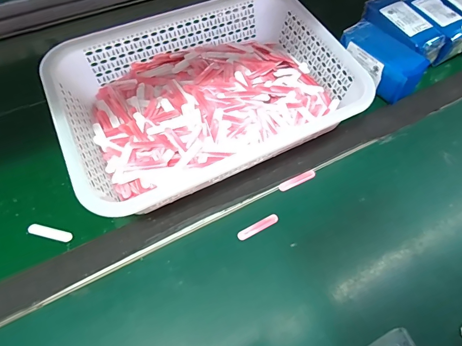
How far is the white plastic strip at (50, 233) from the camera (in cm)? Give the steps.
Opposite edges: (28, 227), (72, 239)
Real span ~ 5.2 cm
Span in the image = sqrt((72 - 28)**2 + (239 - 227)**2) = 46 px
Focal length ~ 340 px
Distance = focal length * real span / span in the image = 340 * 5.2 / 46 = 38.4 cm
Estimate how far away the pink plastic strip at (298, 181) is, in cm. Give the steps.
Opposite edges: (278, 189), (315, 172)
Real span ~ 5.1 cm
Span in the image = sqrt((315 - 278)**2 + (189 - 172)**2) = 41 px
Distance = focal length * real span / span in the image = 340 * 5.1 / 41 = 42.3 cm
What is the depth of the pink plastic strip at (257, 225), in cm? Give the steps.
Opposite edges: (237, 238), (277, 216)
Real span ~ 5.3 cm
Span in the image = sqrt((277 - 237)**2 + (238 - 216)**2) = 46 px
Distance = focal length * real span / span in the image = 340 * 5.3 / 46 = 39.2 cm
